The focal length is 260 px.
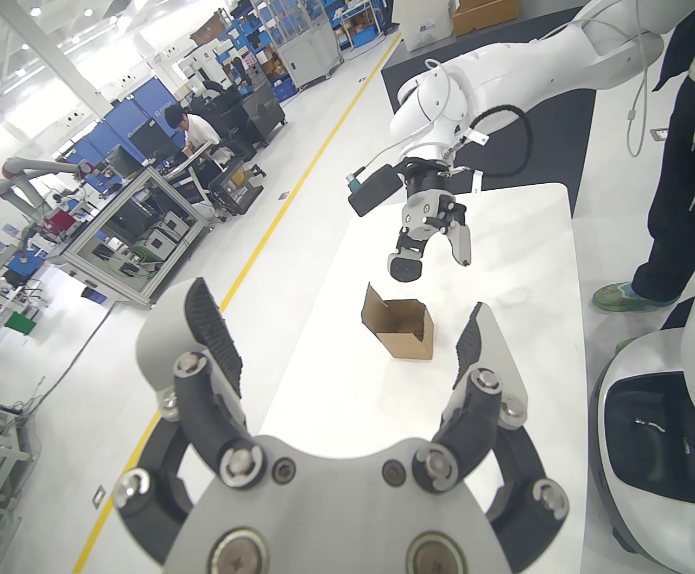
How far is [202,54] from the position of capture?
3551 millimetres

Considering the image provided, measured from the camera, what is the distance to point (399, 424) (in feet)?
1.574

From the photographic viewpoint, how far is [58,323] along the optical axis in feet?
13.071

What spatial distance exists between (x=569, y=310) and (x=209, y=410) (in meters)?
0.593

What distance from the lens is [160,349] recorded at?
0.086 m

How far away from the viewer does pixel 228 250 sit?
2.724 meters

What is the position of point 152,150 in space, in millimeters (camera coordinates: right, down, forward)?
(-1978, -1480, 2630)

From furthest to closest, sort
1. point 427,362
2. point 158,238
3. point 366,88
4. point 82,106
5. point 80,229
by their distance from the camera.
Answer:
point 82,106
point 366,88
point 158,238
point 80,229
point 427,362

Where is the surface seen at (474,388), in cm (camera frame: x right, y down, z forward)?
(4.1, 3.0, 7.8)

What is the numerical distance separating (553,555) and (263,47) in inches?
320.51

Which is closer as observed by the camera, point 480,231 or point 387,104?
point 480,231

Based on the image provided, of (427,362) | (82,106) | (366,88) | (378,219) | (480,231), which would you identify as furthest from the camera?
(82,106)

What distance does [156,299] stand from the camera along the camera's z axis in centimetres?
283.7

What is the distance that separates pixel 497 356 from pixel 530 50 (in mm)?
445

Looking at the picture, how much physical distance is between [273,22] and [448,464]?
23.591 ft

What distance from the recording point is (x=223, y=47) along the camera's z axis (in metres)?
3.790

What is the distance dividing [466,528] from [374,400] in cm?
51.0

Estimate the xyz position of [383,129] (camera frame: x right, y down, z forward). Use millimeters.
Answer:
(480, -1744, 2755)

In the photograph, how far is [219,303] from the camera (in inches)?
87.95

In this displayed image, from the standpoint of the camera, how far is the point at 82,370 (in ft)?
8.911

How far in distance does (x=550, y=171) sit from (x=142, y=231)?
3788mm

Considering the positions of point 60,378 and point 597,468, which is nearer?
point 597,468

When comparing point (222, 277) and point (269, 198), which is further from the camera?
point (269, 198)
